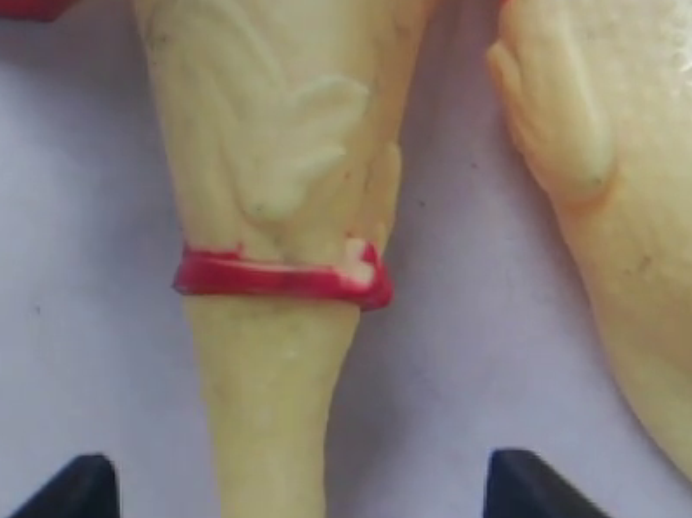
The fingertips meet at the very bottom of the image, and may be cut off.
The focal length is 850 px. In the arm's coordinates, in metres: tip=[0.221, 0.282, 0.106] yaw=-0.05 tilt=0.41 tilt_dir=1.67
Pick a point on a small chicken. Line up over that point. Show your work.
Small chicken: pixel (677, 51)
Going straight down, the gripper lands at: (312, 446)
Offset right in the picture ≈ 0.075 m
Offset up in the picture ≈ 0.087 m
Picture right, in the arm's axes = (cos(yaw), sin(yaw)) = (cos(-0.05), sin(-0.05)) = (0.999, -0.050)
Picture up, in the arm's axes = (-sin(yaw), cos(yaw)) = (0.050, 0.999)
Move = offset right × picture right + offset up × picture up = 0.075 × (0.999, -0.050) + 0.087 × (0.050, 0.999) = (0.079, 0.083) m
Target = tip + move = (0.221, 0.282) + (0.079, 0.083) = (0.300, 0.365) m
Length of the move = √(0.079² + 0.083²) = 0.115 m
Already lined up (within 0.02 m)? 0.115 ≥ 0.02, so no
